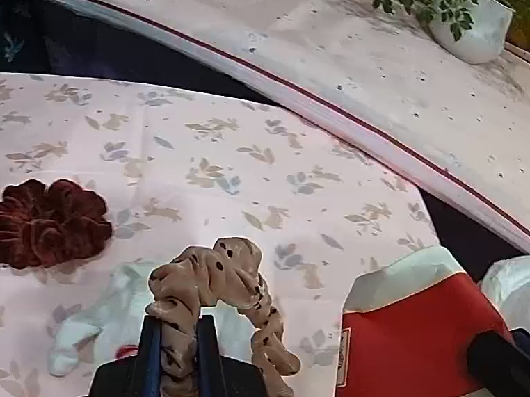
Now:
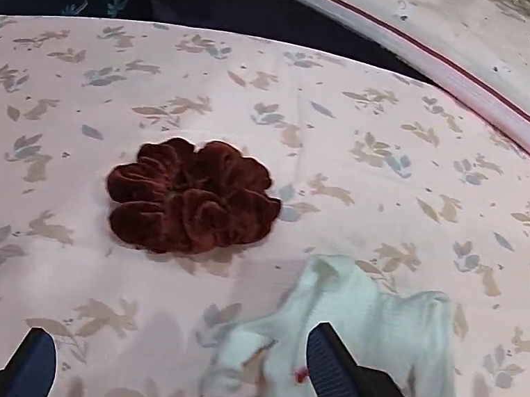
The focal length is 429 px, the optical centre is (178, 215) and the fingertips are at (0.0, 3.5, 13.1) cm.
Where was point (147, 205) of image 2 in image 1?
[6, 233]
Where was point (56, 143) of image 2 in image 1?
out of view
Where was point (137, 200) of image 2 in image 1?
out of view
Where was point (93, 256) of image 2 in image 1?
out of view
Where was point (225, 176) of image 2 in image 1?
[68, 207]
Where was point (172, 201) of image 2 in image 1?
[23, 230]
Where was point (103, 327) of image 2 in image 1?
out of view
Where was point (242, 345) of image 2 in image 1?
[73, 332]
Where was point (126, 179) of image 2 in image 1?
out of view
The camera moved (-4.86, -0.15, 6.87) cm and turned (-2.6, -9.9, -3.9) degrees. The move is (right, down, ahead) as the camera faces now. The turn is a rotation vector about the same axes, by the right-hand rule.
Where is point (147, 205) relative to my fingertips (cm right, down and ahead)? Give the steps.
In image 1: (6, 233)
Lens distortion: too large to triangulate
Depth by eye ≈ 20.0 cm
Right of the camera = (x − centre x) × depth ÷ focal length = (147 − 178) × 20.0 ÷ 429 = -1.4 cm
Down from the camera = (y − centre y) × depth ÷ focal length = (205 − 215) × 20.0 ÷ 429 = -0.5 cm
Offset = (right, down, depth) − fingertips = (-1.4, -0.5, 20.0) − (0.0, 3.5, 13.1) = (-1.4, -4.0, 6.9) cm
Is that point where the fingertips would close? no
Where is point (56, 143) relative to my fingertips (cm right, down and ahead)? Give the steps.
In image 1: out of view, so can't triangulate
Depth by eye ≈ 25.9 cm
Right of the camera ≈ -7.6 cm
Down from the camera ≈ -4.5 cm
Offset = (right, down, depth) − fingertips = (-7.6, -4.5, 25.9) − (0.0, 3.5, 13.1) = (-7.6, -8.0, 12.8) cm
Is that point where the fingertips would close? no
